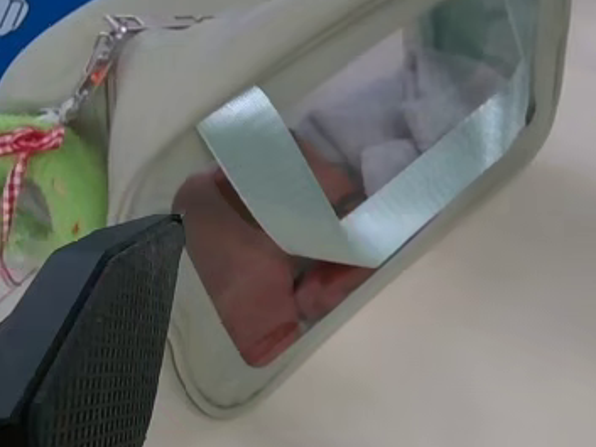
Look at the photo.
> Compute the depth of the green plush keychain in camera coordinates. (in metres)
About 0.197 m.
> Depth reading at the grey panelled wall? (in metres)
I can't tell, because I don't see any grey panelled wall.
